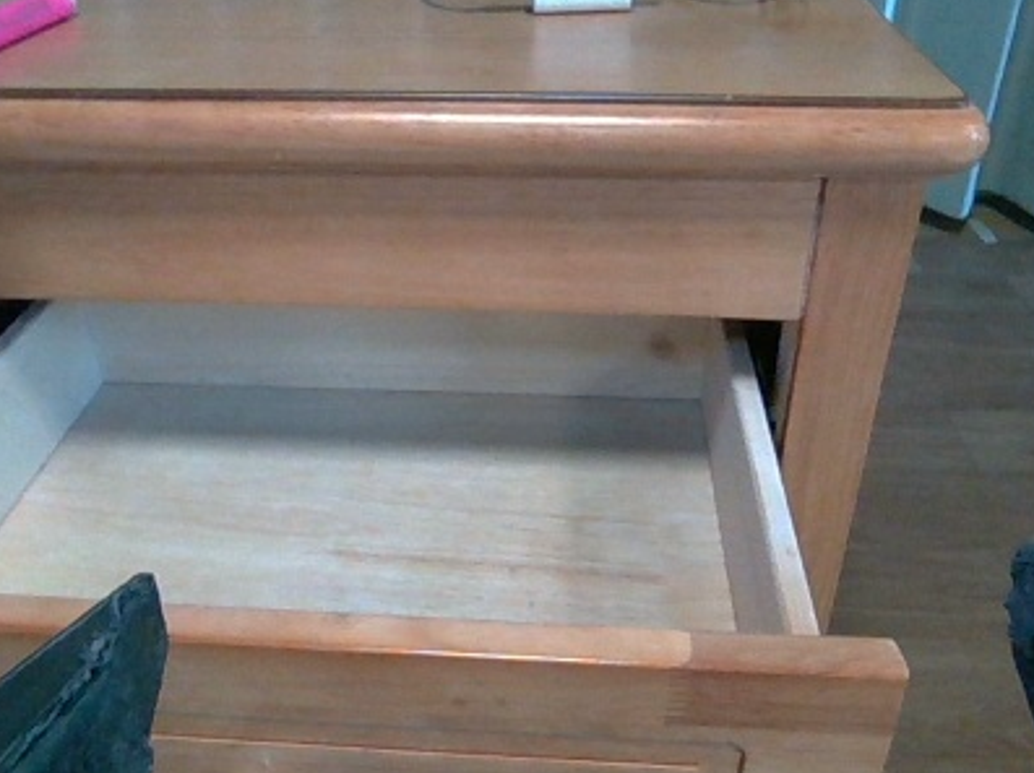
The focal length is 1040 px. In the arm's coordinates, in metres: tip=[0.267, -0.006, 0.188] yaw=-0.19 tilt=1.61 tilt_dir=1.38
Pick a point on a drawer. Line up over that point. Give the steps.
Drawer: at (277, 644)
Going straight down, the gripper lands: below the image
Gap right in the image ≈ -0.068 m
Gap up in the image ≈ 0.133 m
Image right, in the arm's axes = (cos(yaw), sin(yaw)) = (cos(-0.19), sin(-0.19)) = (0.982, -0.189)
Image up, in the arm's axes = (-sin(yaw), cos(yaw)) = (0.189, 0.982)
Move = gap right × image right + gap up × image up = -0.068 × (0.982, -0.189) + 0.133 × (0.189, 0.982) = (-0.042, 0.143) m
New position = tip + move = (0.267, -0.006) + (-0.042, 0.143) = (0.225, 0.137) m
Length of the move = √((-0.042)² + 0.143²) = 0.149 m
Lined up already (within 0.02 m)? 0.149 ≥ 0.02, so no
